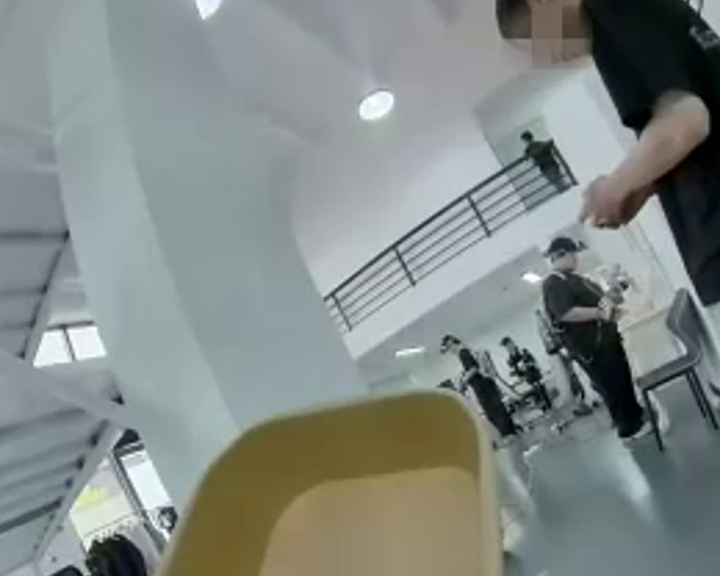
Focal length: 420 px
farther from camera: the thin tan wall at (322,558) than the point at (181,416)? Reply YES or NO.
NO
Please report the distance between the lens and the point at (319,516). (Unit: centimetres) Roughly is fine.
Approximately 16 centimetres.
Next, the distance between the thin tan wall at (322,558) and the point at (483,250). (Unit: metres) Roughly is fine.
My estimate is 4.84 metres.
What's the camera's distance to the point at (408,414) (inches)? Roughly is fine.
6 inches or so.
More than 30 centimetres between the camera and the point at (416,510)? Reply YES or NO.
NO
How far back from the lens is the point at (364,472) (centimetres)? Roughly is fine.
Roughly 16 centimetres.
